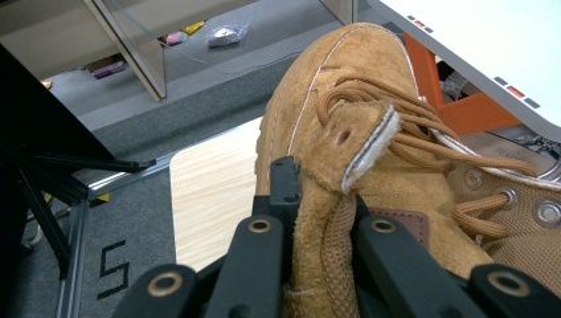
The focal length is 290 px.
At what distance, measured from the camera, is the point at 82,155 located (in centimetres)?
124.0

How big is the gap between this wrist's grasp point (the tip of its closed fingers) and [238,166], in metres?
0.327

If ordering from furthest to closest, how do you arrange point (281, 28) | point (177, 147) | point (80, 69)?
point (80, 69)
point (281, 28)
point (177, 147)

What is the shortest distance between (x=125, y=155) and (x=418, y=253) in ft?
5.406

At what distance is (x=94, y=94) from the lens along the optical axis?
1.908 metres

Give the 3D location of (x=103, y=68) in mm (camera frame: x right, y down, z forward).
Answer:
(-1265, -650, 2040)

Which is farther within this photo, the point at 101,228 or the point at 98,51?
the point at 98,51

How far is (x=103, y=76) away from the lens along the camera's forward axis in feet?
6.664

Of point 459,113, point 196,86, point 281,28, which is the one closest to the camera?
point 459,113

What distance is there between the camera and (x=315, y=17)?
1880mm

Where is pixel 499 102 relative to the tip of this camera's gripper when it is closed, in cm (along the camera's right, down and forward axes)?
(15.1, -4.9, 9.6)

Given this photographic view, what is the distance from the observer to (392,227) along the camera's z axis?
7.2cm

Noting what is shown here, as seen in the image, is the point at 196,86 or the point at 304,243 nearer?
the point at 304,243

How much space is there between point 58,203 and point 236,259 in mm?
1695

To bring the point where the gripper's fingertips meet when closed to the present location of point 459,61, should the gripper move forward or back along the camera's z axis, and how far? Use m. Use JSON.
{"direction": "forward", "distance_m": 0.118}

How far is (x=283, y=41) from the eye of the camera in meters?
1.789

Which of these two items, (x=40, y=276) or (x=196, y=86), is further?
(x=196, y=86)

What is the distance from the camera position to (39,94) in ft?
3.185

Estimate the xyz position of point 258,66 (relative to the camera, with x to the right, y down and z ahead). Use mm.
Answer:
(-129, -542, 1688)

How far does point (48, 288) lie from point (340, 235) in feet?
4.875

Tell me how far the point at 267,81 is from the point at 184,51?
780mm

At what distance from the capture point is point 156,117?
161.2 centimetres

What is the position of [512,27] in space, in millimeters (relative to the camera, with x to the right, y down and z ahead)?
(198, -113, 243)

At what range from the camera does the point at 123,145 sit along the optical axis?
5.036 feet

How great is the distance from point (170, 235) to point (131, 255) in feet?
0.546

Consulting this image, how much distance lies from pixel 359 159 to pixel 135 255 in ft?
4.187

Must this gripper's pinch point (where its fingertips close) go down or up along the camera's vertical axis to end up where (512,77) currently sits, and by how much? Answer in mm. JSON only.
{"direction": "up", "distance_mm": 67}
